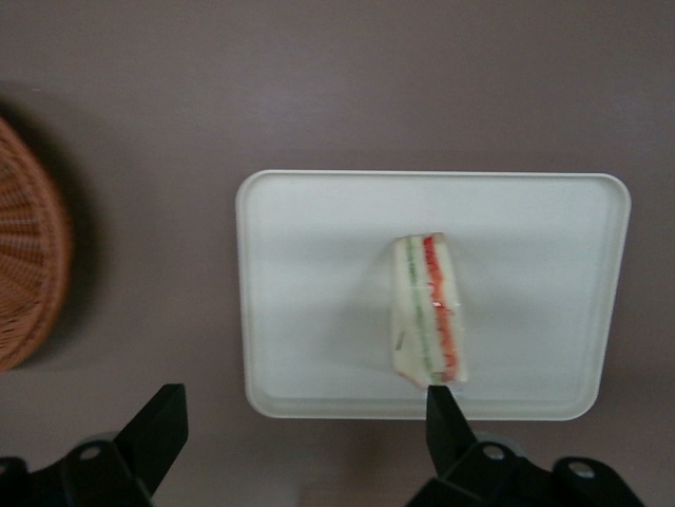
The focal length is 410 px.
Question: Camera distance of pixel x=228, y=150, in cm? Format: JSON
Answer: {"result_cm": 39.2}

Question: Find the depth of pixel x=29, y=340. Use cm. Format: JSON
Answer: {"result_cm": 38.0}

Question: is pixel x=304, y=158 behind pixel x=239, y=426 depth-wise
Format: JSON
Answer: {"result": false}

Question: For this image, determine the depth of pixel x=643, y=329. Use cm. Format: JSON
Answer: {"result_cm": 42.7}

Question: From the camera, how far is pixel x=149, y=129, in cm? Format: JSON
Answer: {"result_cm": 38.8}

